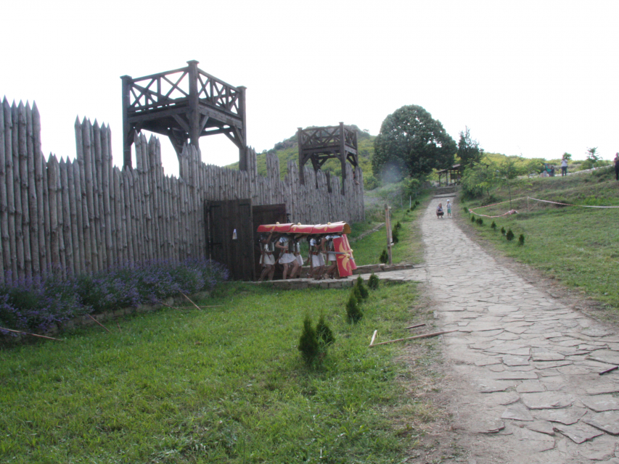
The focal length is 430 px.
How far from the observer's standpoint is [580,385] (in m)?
3.64

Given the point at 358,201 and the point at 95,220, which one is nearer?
the point at 95,220

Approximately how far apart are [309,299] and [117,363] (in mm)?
3906

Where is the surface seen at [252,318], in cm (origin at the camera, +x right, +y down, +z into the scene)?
(-85, 129, 635)

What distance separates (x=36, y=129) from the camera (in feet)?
20.5

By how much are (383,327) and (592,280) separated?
4146 millimetres

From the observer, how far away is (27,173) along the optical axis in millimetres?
6069

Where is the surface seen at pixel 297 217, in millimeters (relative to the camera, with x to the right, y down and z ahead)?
(-419, -476, 14385)

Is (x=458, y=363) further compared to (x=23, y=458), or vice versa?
(x=458, y=363)

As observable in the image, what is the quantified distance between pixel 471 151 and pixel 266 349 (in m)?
50.3

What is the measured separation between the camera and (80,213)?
22.4 ft

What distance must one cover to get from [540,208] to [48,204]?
866 inches

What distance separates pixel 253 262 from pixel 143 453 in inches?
272

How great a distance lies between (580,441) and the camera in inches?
111

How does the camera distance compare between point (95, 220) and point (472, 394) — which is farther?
point (95, 220)

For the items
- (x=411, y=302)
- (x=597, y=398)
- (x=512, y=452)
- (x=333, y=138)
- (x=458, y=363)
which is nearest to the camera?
(x=512, y=452)

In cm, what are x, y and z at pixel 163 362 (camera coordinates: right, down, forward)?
(-153, 137, 447)

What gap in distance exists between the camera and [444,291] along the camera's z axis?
7715mm

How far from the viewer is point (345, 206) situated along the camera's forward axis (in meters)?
20.1

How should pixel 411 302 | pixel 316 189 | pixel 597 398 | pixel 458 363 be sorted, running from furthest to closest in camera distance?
pixel 316 189
pixel 411 302
pixel 458 363
pixel 597 398

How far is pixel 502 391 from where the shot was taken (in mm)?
3606

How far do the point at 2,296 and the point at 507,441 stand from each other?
5.42 m

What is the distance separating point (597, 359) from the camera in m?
4.15
